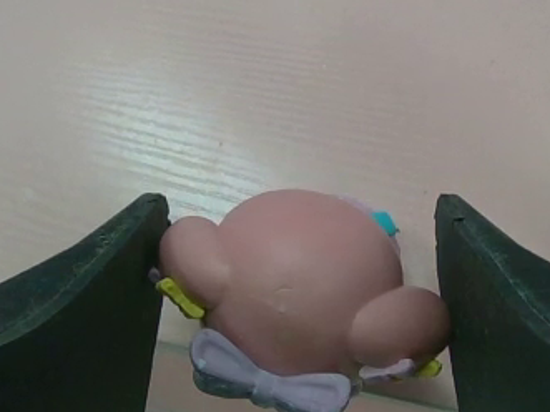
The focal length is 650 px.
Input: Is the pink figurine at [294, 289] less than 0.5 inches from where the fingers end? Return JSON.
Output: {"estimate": false}
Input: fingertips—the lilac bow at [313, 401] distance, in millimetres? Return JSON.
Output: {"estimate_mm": 43}
